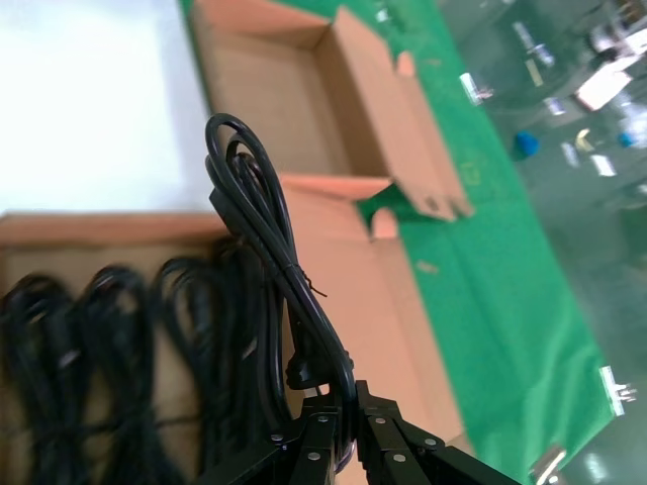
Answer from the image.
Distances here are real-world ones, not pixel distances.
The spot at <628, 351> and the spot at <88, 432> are 2927 millimeters apart.
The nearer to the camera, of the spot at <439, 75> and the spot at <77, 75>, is the spot at <77, 75>.
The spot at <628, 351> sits 2351 millimeters from the camera.
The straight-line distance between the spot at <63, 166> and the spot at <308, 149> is 260 millimeters.
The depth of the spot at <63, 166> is 314 millimeters.
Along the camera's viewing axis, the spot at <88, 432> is 245 millimeters out.
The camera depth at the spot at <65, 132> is 325 millimeters.
